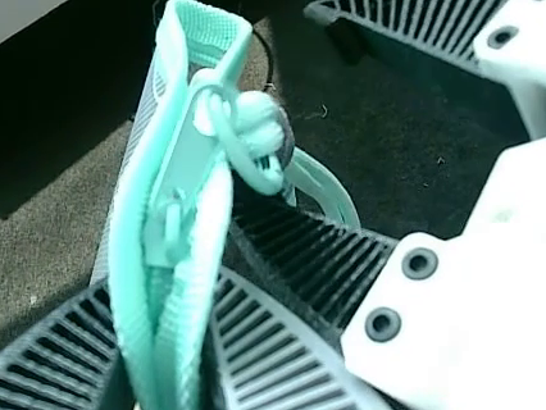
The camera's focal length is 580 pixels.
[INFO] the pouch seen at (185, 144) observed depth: 4.3 inches
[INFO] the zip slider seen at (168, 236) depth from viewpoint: 4.1 inches
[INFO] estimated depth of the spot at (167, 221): 4.1 inches
